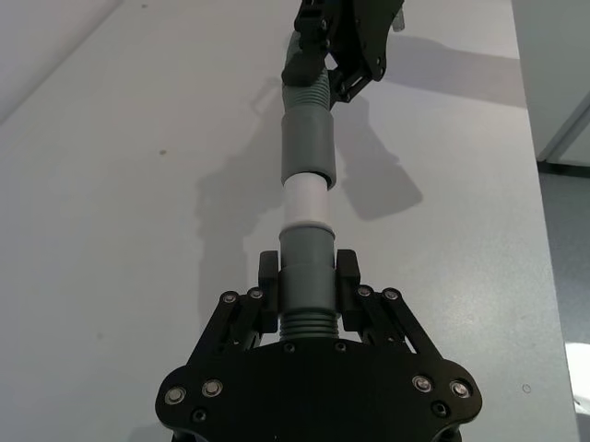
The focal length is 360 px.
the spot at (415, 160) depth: 11.6 inches
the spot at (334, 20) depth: 7.8 inches
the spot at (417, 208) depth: 10.7 inches
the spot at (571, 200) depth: 51.8 inches
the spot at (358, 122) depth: 12.4 inches
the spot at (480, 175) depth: 11.4 inches
